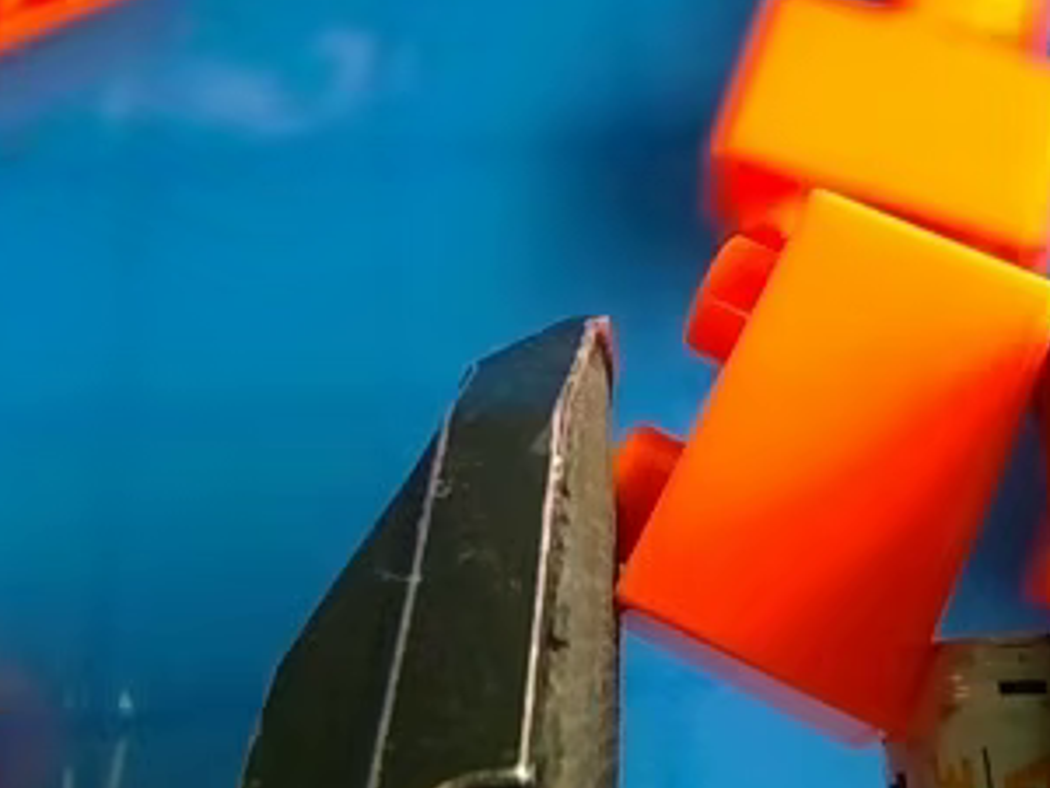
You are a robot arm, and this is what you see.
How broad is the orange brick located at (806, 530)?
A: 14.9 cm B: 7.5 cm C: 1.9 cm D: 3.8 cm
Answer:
C
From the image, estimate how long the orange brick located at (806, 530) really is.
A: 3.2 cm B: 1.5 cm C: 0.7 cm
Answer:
A
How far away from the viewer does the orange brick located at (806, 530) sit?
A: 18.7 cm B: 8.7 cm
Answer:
B
